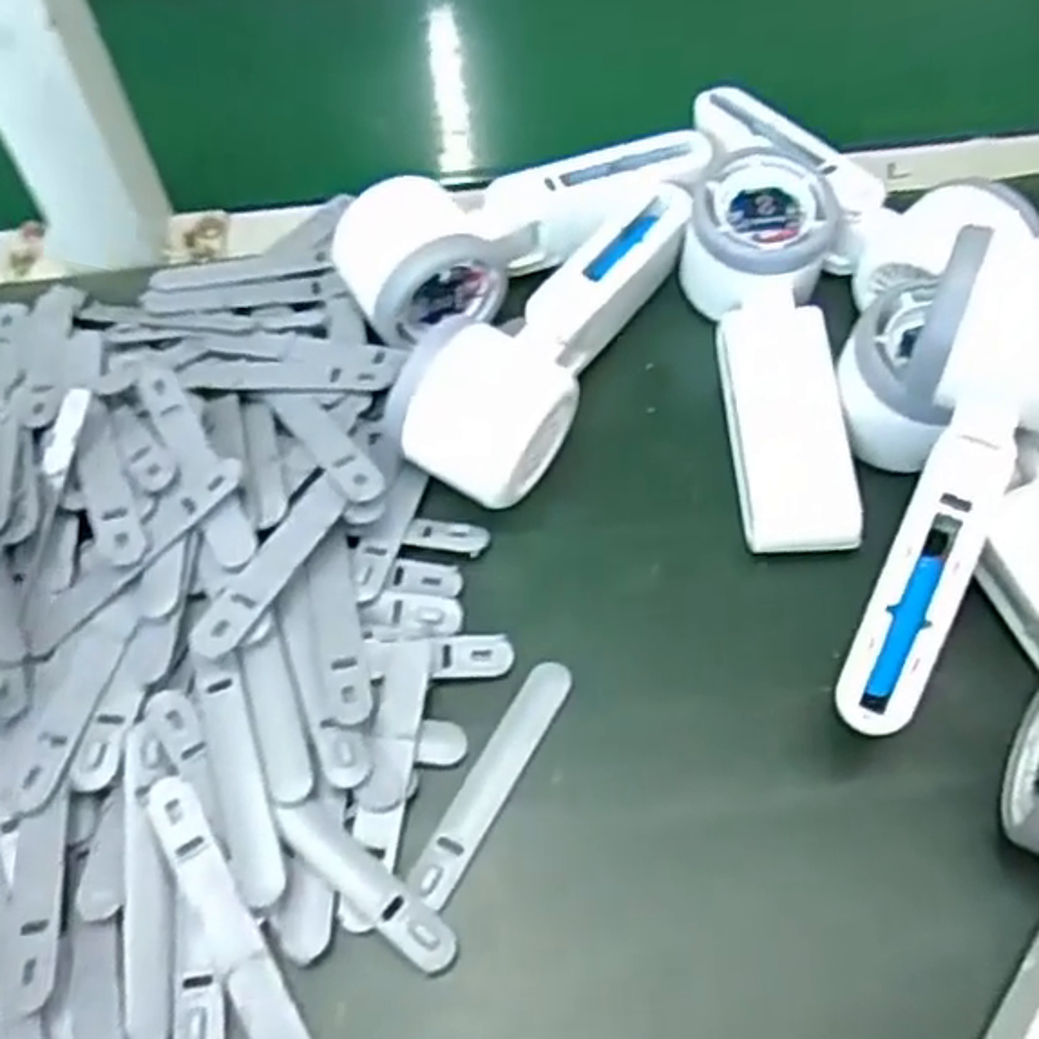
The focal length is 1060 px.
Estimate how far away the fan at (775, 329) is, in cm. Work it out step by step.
Opposite edges: (752, 146), (783, 553)
True span: about 16.4 cm
Span in the image = sqrt((783 - 752)^2 + (553 - 146)^2) = 408 px
Distance = focal length * true span / span in the image = 1060 * 16.4 / 408 = 42.6 cm
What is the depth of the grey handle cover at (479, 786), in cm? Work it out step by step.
Opposite edges: (561, 663), (421, 899)
True span: about 9.2 cm
Span in the image = sqrt((561 - 421)^2 + (899 - 663)^2) = 274 px
Distance = focal length * true span / span in the image = 1060 * 9.2 / 274 = 35.6 cm
